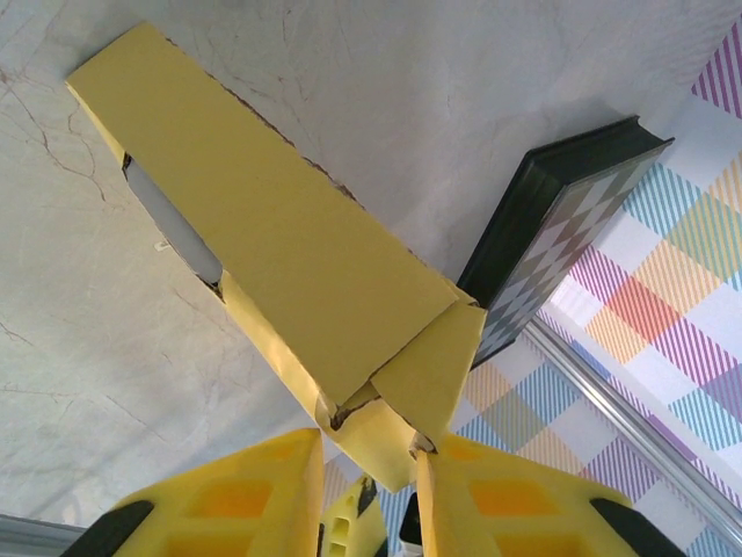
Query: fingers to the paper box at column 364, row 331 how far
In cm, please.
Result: Close to 2.5 centimeters.
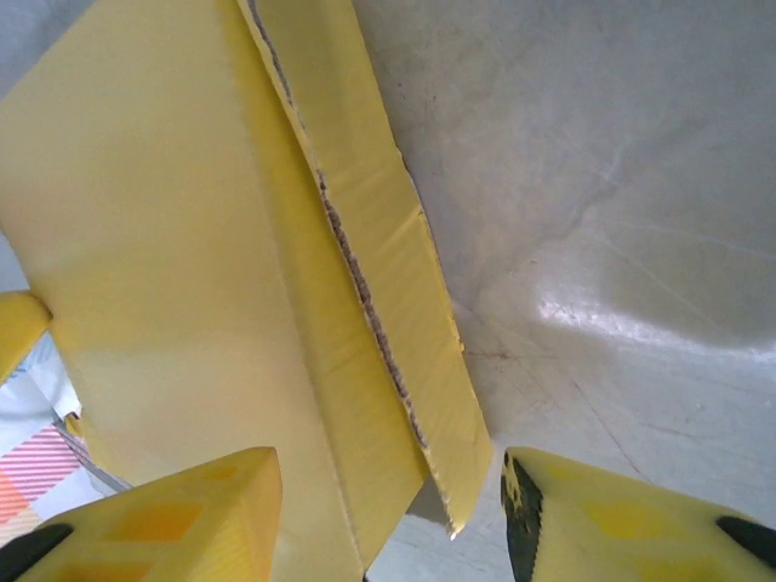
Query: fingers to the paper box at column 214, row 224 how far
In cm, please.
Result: Close to 6.7 centimeters.
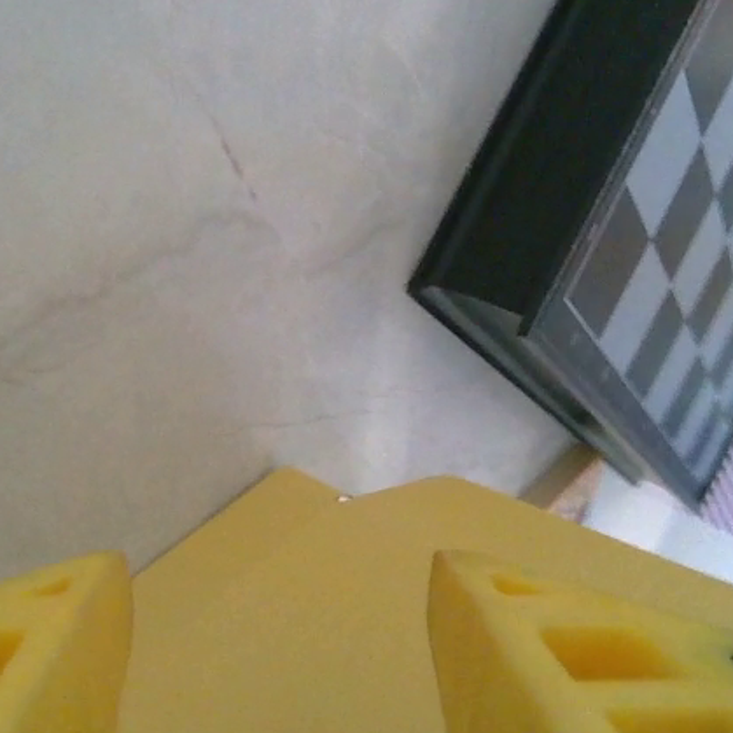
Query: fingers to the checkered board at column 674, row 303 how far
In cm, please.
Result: Close to 24.6 centimeters.
